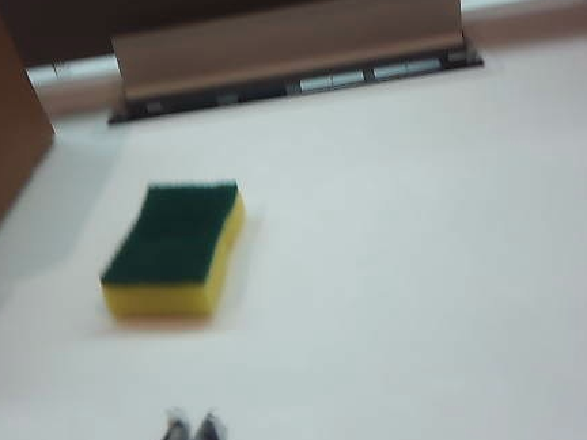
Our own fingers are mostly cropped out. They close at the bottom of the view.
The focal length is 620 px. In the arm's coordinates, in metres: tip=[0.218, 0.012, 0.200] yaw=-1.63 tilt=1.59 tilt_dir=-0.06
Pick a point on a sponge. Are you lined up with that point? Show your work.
Sponge: at (167, 270)
Spot straight below the gripper: below the image
Offset right in the image: about -0.078 m
Offset up in the image: about 0.236 m
Image right, in the arm's axes = (cos(yaw), sin(yaw)) = (cos(-1.63), sin(-1.63)) = (-0.059, -0.998)
Image up, in the arm's axes = (-sin(yaw), cos(yaw)) = (0.998, -0.059)
Move = offset right * image right + offset up * image up = -0.078 * (-0.059, -0.998) + 0.236 * (0.998, -0.059) = (0.240, 0.064) m
New position = tip + move = (0.218, 0.012) + (0.240, 0.064) = (0.458, 0.076) m
Distance to move = sqrt(0.240^2 + 0.064^2) = 0.248 m
Lined up (within 0.02 m)? 0.248 >= 0.02, so no
